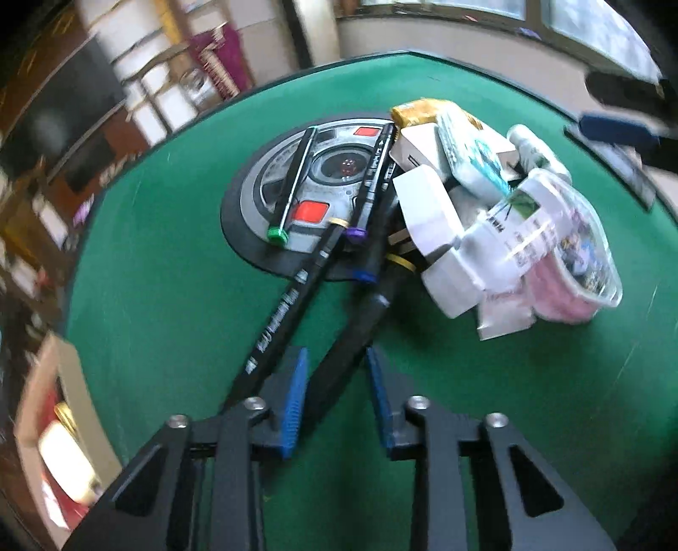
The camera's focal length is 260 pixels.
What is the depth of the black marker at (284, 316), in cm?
13.9
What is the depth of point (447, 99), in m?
0.261
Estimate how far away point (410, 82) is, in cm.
30.8
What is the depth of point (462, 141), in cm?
13.2
